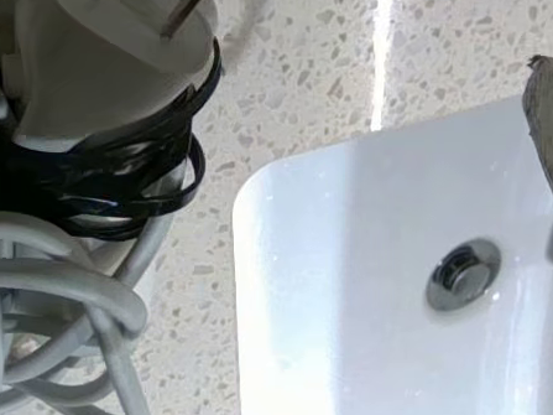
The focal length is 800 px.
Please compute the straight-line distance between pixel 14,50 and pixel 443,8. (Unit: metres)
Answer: 0.137 m.
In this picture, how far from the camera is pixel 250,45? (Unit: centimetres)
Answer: 22.0 cm.
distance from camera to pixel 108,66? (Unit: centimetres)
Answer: 13.8 cm.
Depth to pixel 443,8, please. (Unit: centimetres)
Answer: 24.4 cm.
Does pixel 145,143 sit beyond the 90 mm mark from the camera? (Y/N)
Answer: Y.
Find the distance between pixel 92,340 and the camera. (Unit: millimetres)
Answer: 182 mm.
